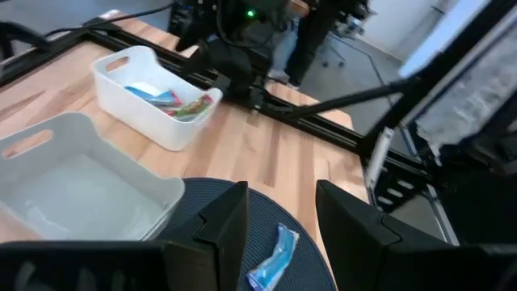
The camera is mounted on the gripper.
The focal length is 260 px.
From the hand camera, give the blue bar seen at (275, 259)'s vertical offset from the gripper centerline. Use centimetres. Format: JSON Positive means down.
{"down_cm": 22.6}
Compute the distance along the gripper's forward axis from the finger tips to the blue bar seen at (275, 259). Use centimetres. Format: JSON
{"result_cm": 20.6}
